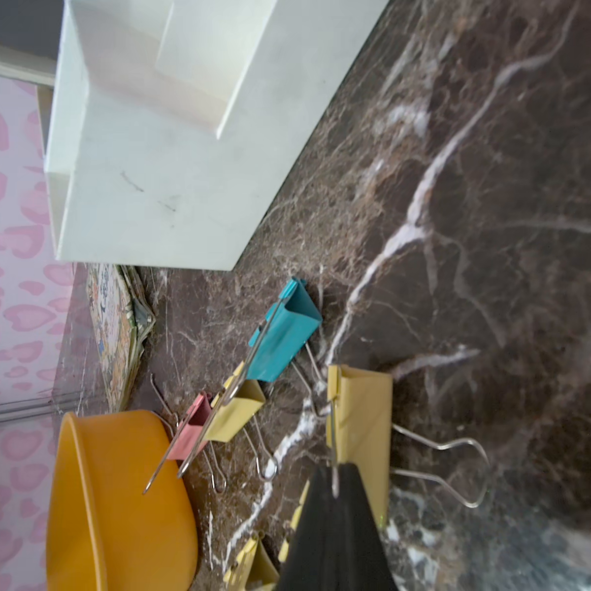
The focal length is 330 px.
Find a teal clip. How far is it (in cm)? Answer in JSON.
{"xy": [295, 323], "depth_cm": 15.1}
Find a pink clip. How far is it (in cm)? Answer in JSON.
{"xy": [183, 448], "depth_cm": 23.2}
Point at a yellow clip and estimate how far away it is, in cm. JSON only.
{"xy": [357, 388], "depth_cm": 11.6}
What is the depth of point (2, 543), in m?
0.65
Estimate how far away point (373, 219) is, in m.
0.14
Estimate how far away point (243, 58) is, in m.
0.15
